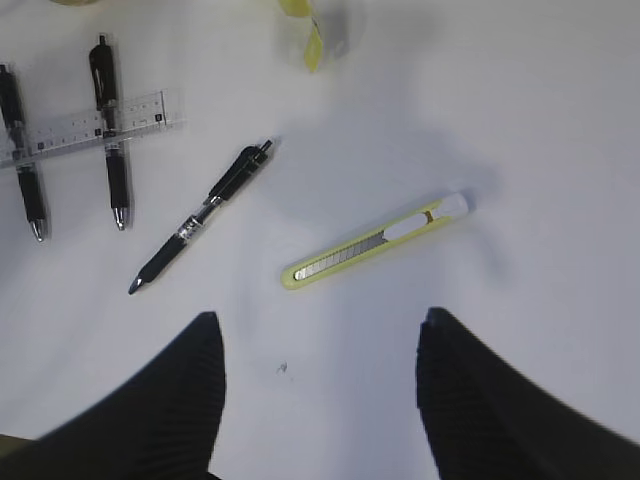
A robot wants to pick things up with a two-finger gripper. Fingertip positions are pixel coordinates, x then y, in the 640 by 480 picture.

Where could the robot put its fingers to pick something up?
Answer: [[363, 201], [398, 279]]

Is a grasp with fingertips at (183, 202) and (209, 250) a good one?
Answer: Yes

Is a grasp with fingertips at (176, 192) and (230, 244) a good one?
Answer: Yes

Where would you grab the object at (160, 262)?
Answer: [[185, 203], [216, 236]]

